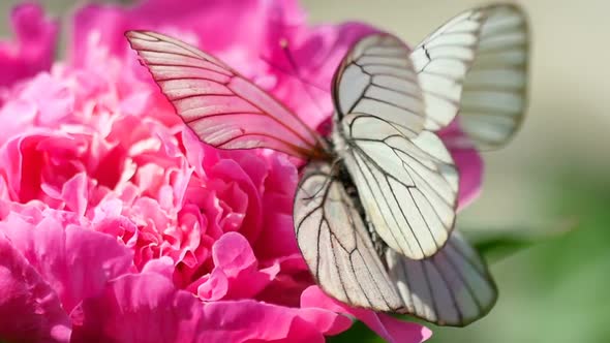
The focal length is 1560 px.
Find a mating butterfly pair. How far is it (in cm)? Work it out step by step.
Position in the image: (374, 154)
Opposite edges: (126, 33), (495, 287)
Size in the image = √((495 - 126)² + (287 - 33)²) = 448 px
True size ≈ 6.2 cm
Distance from the camera = focal length × true size / size in the image = 1560 × 6.2 / 448 = 21.6 cm
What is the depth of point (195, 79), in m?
0.208
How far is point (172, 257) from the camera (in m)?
0.211
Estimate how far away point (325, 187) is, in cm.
21.5
